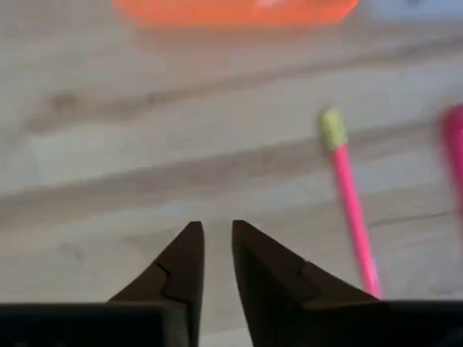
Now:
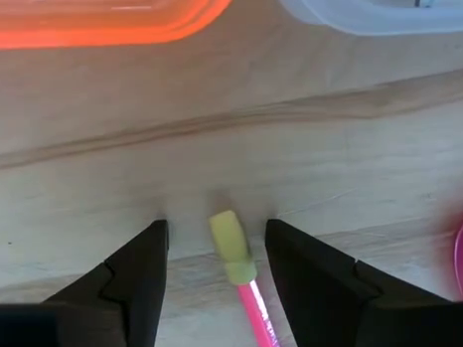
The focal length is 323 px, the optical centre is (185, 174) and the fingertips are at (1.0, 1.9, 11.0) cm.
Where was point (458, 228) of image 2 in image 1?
[446, 122]
